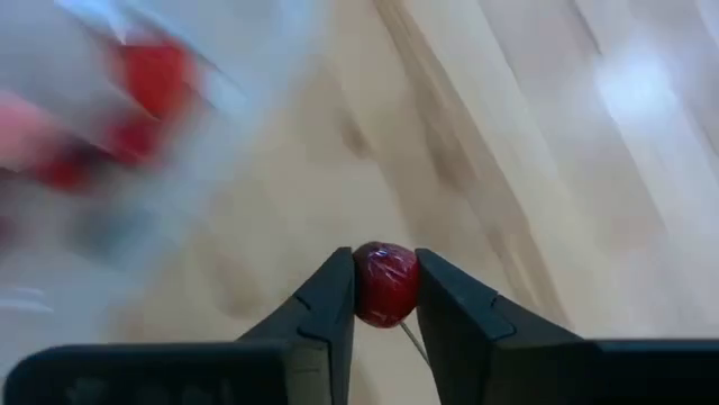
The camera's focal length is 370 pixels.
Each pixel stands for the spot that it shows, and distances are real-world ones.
Q1. I want to know how far the spot at (x=493, y=182) is from the spot at (x=251, y=269). Tell me briefly.
A1. About 13.0 cm.

Q2. I'd like to know the distance between the spot at (x=115, y=89) and the spot at (x=613, y=39). Tell me briefly.
A2. Somewhere around 27.1 cm.

Q3. What's the distance from my viewpoint to the spot at (x=585, y=181)? Tell me briefly.
A3. I'd say 20.2 cm.

Q4. For the spot at (x=115, y=89) and the spot at (x=613, y=39), whose distance to the camera is larger? Tell me briefly.
A4. I think the spot at (x=613, y=39).

Q5. How far is the spot at (x=125, y=289) from me, looking through this camera? Tell me briefly.
A5. Estimated at 16.0 cm.

Q6. How far is the spot at (x=493, y=182) from where the picture was taken? Tell me briefly.
A6. Approximately 19.4 cm.

Q7. Is the gap between the camera and the spot at (x=251, y=269) smaller than 7.5 cm? Yes or no?
A7. No.

Q8. Need depth of the spot at (x=289, y=225) from the camera. Tell me briefly.
A8. It's roughly 16.9 cm from the lens.

